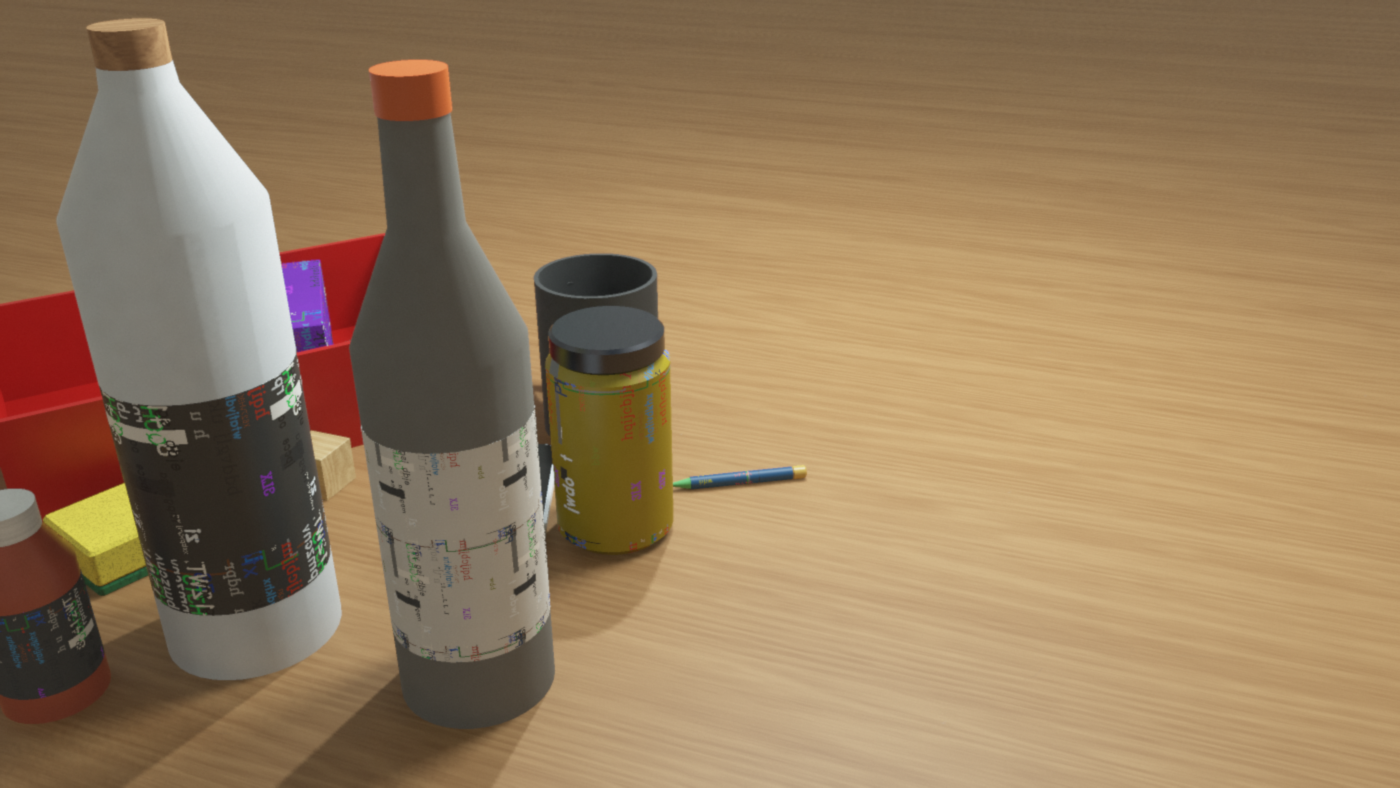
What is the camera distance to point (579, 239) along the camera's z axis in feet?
3.88

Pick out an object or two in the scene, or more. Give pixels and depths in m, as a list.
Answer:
- jar (610,428): 0.655 m
- pen (742,477): 0.763 m

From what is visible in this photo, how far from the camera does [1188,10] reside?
231.2 cm

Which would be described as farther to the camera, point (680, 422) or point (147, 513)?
point (680, 422)

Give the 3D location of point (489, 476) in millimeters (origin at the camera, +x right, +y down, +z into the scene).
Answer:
(-90, 35, 517)

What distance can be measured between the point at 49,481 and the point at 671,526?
1.220 ft

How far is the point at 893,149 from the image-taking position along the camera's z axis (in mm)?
1461

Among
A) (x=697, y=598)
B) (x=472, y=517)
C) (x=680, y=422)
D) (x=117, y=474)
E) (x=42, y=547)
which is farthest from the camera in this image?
(x=680, y=422)

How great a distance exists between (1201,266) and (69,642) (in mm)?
955

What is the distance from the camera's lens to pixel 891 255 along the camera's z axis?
1136mm

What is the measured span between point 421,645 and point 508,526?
0.07 metres

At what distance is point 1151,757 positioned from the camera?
55.1 cm

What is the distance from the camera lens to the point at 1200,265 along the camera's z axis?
3.628ft

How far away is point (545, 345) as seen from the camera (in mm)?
792

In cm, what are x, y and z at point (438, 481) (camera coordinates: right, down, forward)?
(-11.1, 3.7, 51.0)

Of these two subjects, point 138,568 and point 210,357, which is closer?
point 210,357

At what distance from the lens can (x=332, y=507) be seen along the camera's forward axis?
0.75 meters

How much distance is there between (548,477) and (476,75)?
4.071 feet
